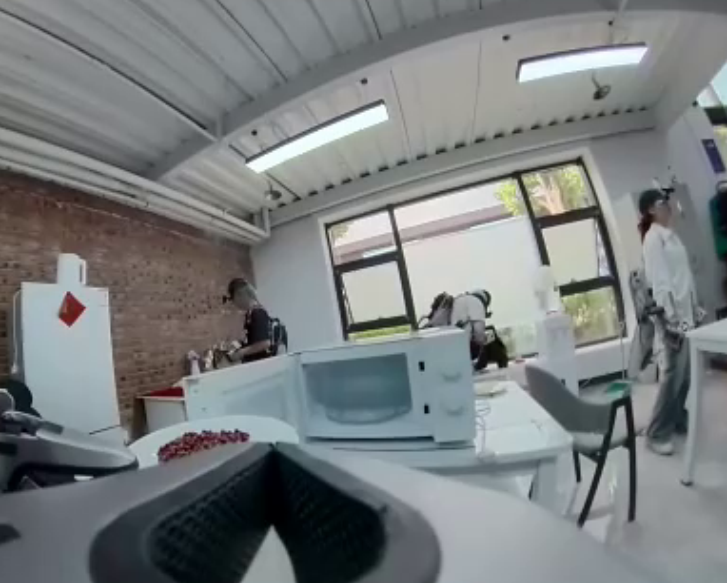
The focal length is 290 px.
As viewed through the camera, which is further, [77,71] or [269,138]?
[269,138]

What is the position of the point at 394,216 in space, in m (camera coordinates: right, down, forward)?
(0.411, -0.935, 3.664)

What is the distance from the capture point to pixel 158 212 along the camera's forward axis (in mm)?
2282

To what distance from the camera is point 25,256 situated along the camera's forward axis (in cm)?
103.8

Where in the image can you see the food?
[206,439]

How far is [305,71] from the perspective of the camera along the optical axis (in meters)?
1.71

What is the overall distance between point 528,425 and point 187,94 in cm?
246.0

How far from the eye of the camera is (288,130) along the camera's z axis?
2.29m

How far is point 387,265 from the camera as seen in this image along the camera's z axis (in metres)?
3.66

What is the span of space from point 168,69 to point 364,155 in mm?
2117

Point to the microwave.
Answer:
[387, 385]

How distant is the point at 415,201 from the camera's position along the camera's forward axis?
142.22 inches

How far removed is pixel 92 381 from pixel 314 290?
2.79 meters

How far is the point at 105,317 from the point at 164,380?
44.70 inches

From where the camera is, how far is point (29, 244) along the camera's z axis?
107.2 cm

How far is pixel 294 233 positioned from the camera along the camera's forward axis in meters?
3.77

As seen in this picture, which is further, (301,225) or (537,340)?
(301,225)

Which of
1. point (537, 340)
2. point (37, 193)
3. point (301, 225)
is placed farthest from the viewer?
point (301, 225)

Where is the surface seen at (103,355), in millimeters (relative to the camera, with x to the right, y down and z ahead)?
(-1384, 359, 1118)
